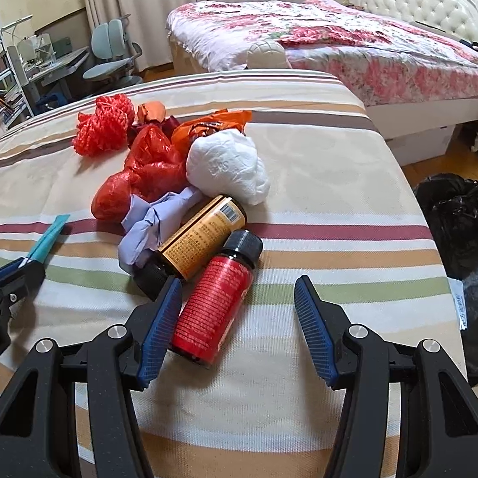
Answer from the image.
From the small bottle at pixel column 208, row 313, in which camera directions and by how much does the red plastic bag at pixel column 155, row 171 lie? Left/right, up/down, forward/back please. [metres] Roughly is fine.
Left: 0.04 m, up: 0.07 m, forward: 0.05 m
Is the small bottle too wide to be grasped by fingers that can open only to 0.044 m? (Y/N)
N
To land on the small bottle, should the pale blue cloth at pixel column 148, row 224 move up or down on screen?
Down
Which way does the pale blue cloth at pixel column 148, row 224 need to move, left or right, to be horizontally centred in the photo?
Right
